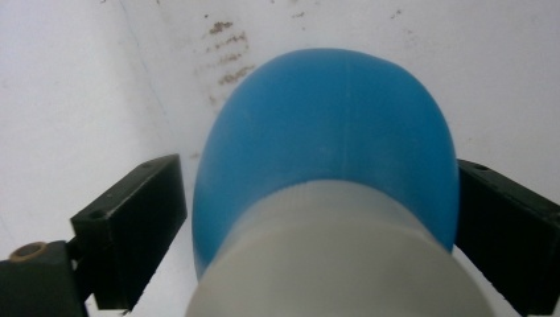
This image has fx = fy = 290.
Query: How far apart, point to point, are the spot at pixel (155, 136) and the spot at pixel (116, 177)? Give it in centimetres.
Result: 5.0 centimetres
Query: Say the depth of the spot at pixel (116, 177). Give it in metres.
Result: 0.232 metres
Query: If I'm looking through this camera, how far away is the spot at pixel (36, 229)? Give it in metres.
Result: 0.249 metres
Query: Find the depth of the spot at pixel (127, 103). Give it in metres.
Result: 0.217 metres
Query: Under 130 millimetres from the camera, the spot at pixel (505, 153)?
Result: nope
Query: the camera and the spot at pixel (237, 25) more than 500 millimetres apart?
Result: nope
